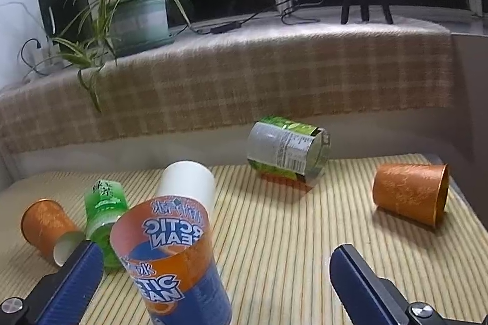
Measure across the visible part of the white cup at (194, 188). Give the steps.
Real size: about 6.9 cm
Edges: (162, 173), (214, 197)
Size in pixels = sqrt((214 - 162)^2 + (197 - 173)^2) = 57 px
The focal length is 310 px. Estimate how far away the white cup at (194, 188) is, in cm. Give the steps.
Distance from the camera = focal length * real size / size in pixels = 310 * 6.9 / 57 = 37.5 cm
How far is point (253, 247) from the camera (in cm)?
33.0
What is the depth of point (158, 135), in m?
0.529
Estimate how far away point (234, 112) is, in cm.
48.0
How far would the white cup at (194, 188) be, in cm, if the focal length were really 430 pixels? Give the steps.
Distance from the camera = focal length * real size / size in pixels = 430 * 6.9 / 57 = 52.1 cm
